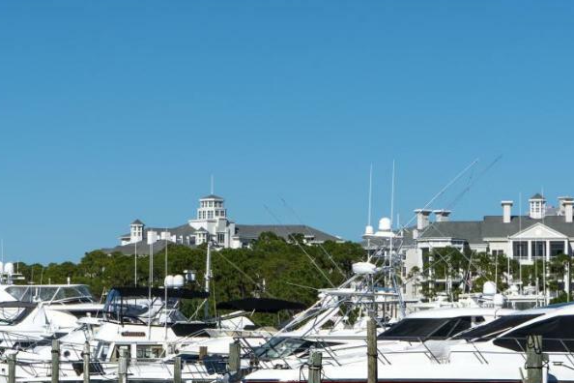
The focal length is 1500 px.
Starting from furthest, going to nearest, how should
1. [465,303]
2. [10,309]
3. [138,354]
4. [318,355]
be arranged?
[10,309] > [138,354] > [465,303] > [318,355]

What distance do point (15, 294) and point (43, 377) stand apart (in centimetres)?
2160

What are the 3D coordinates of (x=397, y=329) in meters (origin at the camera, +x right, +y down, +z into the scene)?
(2.73, 3.40, 36.81)

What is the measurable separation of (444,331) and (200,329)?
966 inches

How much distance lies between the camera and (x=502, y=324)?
34.6m

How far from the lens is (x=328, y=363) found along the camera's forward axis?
34511 mm

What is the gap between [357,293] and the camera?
139 feet

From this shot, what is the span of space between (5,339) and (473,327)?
37.2 meters

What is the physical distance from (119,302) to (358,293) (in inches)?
933

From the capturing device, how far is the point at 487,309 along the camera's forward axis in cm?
3776

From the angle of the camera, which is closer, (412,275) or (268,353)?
(268,353)

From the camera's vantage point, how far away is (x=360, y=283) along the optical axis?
4437 centimetres

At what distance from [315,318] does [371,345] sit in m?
13.4

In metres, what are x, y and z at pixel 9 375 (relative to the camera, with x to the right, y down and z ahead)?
(-10.23, 6.80, 55.77)

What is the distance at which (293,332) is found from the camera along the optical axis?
43079 millimetres

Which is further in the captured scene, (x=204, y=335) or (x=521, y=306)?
(x=204, y=335)

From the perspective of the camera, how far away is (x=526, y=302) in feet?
155

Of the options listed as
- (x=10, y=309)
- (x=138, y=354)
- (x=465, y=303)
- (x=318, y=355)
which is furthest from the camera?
(x=10, y=309)

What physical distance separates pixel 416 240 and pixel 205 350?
8.72 m

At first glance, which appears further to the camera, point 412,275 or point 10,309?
point 10,309

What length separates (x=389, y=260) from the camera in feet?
140

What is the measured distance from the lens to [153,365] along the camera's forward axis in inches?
1973

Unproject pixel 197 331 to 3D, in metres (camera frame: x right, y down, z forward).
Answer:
(-3.52, 5.50, 59.19)
